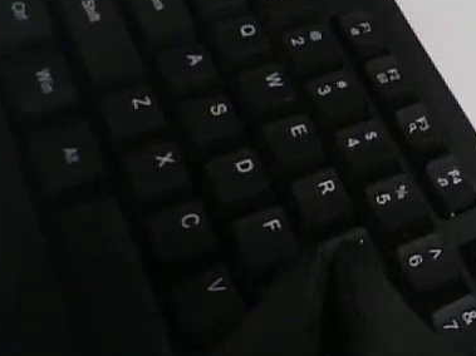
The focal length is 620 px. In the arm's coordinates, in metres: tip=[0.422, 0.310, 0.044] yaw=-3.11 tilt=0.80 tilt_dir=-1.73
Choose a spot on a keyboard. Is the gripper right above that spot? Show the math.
Keyboard: at (167, 120)
Going straight down, the gripper lands at: (294, 343)
Gap right in the picture ≈ -0.038 m
Gap up in the picture ≈ 0.059 m
Picture right, in the arm's axes = (cos(yaw), sin(yaw)) = (cos(-3.11), sin(-3.11)) = (-1.000, -0.032)
Picture up, in the arm's axes = (-sin(yaw), cos(yaw)) = (0.032, -1.000)
Move = gap right × picture right + gap up × picture up = -0.038 × (-1.000, -0.032) + 0.059 × (0.032, -1.000) = (0.040, -0.058) m
New position = tip + move = (0.422, 0.310) + (0.040, -0.058) = (0.462, 0.252) m
Length of the move = √(0.040² + (-0.058)²) = 0.070 m
Lined up (within 0.02 m)? 0.070 ≥ 0.02, so no
